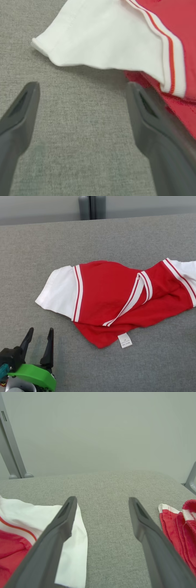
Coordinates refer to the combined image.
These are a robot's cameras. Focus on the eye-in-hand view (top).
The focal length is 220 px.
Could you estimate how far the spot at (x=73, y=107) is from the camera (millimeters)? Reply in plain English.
The depth of the spot at (x=73, y=107) is 159 millimeters.

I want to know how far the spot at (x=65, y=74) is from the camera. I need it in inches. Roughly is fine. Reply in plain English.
The spot at (x=65, y=74) appears at a camera distance of 7 inches.

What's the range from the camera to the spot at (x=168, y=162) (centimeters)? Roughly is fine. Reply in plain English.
The camera sees the spot at (x=168, y=162) at a depth of 7 centimeters.

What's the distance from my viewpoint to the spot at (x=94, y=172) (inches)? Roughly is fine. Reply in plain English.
The camera is separated from the spot at (x=94, y=172) by 5 inches.

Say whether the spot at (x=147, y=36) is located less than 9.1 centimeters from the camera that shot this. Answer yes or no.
No

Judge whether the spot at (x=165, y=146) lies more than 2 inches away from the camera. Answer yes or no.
Yes

